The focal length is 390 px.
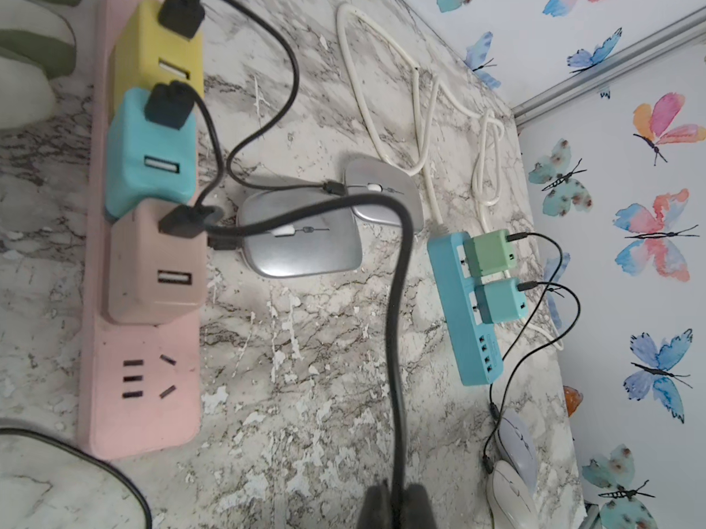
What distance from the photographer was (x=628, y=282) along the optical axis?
66.1 cm

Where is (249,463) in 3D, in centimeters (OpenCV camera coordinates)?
(-6.0, 11.1, 23.3)

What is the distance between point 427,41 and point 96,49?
437mm

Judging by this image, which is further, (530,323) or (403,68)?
(530,323)

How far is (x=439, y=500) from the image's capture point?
13.76 inches

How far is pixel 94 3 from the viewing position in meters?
0.232

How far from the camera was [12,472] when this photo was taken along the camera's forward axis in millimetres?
166

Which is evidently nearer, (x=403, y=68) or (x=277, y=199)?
(x=277, y=199)

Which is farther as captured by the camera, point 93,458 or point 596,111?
point 596,111

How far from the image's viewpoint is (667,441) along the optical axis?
597mm

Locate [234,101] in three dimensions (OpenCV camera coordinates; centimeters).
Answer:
(-8.1, -10.7, 28.5)

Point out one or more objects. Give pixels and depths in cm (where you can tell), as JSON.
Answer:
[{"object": "beige adapter", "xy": [156, 275], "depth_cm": 15.1}, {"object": "black cable", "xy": [394, 348]}]

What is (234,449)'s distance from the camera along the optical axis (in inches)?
9.03

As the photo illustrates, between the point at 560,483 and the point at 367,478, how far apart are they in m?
0.441

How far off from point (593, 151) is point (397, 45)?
1.617 feet

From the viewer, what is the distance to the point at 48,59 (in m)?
0.200

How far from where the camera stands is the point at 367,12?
17.32 inches

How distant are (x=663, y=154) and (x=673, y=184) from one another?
0.178ft
